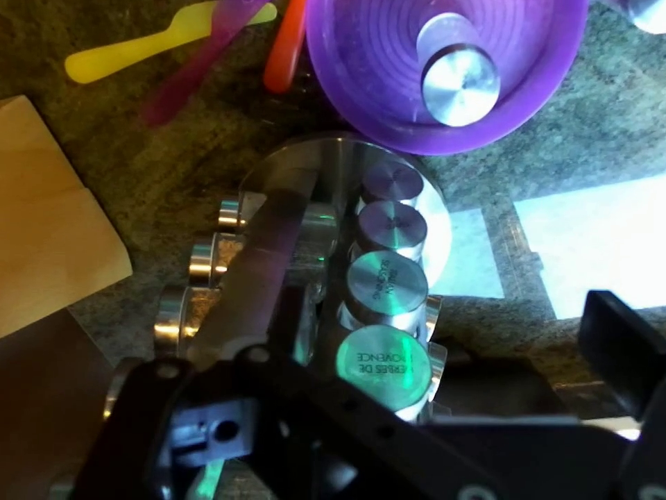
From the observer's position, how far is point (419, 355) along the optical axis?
22.8 centimetres

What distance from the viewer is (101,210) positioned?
48.0cm

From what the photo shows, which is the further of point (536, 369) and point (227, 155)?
point (536, 369)

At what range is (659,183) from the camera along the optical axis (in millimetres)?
416

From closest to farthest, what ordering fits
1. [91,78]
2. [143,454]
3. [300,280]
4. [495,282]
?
[143,454], [300,280], [91,78], [495,282]

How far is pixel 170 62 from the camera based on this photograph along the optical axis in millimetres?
396

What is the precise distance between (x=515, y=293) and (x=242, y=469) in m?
0.360

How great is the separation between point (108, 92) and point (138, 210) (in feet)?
0.372

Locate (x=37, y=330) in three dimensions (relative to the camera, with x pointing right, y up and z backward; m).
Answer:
(-0.311, -0.085, -0.545)

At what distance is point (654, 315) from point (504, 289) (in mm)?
155

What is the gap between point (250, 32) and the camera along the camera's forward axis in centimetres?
37.7

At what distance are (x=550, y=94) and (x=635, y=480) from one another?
341 millimetres

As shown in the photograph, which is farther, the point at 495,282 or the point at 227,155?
the point at 495,282

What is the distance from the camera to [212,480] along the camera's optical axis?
20.2cm

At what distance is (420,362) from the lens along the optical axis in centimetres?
22.6

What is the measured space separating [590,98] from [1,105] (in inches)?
17.76

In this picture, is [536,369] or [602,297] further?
[536,369]

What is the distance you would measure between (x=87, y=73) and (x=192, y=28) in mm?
98

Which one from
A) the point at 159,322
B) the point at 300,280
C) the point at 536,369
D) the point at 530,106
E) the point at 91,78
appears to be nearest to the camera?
the point at 159,322

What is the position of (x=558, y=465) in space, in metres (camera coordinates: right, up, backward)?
(0.038, -0.036, -0.084)

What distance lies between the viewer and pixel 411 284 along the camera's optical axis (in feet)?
0.887

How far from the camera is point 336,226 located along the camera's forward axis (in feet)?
1.225

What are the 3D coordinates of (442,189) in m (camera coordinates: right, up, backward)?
(0.095, 0.053, -0.438)
